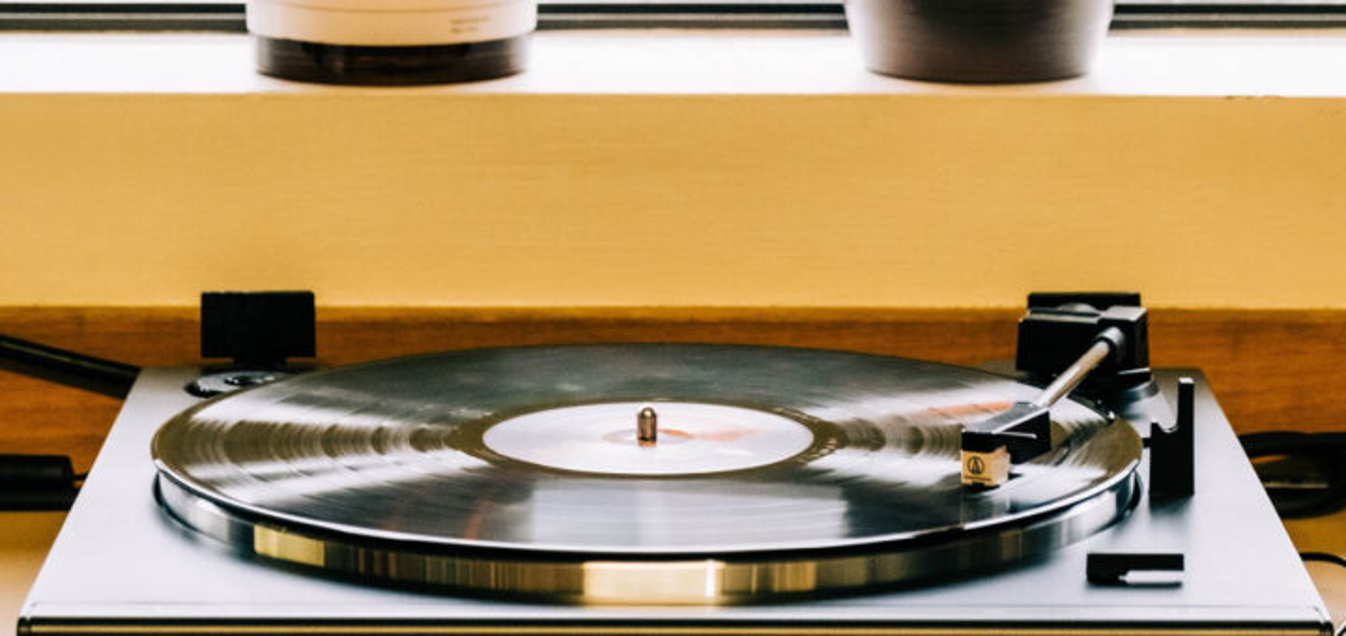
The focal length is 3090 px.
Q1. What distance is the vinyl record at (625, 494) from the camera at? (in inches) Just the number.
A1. 35.0

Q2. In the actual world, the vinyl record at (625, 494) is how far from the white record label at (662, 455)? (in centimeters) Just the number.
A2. 6.3

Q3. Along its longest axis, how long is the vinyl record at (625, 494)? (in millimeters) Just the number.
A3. 288

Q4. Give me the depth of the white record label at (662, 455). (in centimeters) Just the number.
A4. 95.1

